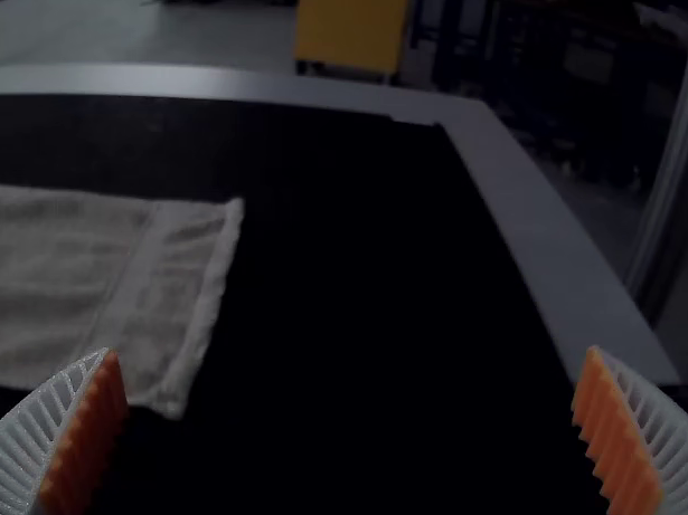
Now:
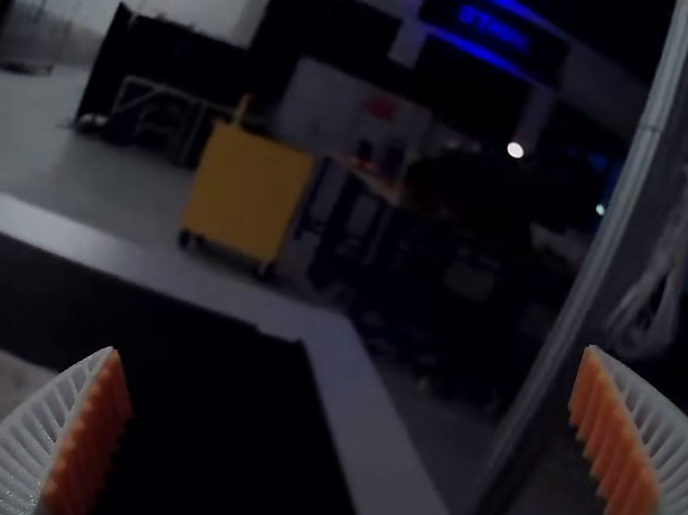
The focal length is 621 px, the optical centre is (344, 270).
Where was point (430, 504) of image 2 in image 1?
[601, 270]
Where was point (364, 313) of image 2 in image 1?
[495, 106]
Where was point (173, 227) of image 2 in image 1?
[287, 58]
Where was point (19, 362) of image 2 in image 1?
[137, 203]
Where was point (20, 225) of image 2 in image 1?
[119, 83]
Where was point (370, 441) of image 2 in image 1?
[530, 211]
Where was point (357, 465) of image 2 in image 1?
[521, 236]
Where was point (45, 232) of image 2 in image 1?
[147, 82]
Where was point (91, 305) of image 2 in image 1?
[209, 131]
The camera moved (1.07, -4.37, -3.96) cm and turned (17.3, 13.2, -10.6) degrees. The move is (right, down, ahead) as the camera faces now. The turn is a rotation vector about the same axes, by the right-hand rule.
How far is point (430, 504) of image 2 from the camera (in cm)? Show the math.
In image 1: (601, 270)
Lens distortion: too large to triangulate
Depth by eye ≈ 63.6 cm
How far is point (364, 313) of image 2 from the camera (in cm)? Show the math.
In image 1: (495, 106)
Lens distortion: too large to triangulate
Depth by eye ≈ 436.2 cm
